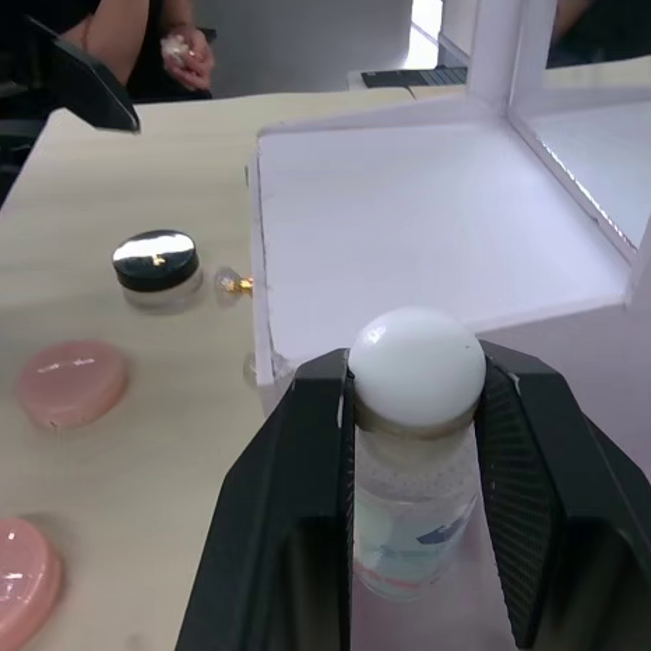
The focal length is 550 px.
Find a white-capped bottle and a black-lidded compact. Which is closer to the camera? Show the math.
White-capped bottle: pixel (418, 372), depth ≈ 8.4 cm
Black-lidded compact: pixel (158, 267), depth ≈ 34.8 cm
Depths: 8.4 < 34.8
Answer: white-capped bottle
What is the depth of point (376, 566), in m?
0.138
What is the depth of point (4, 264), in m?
0.388
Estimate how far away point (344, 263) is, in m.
0.198
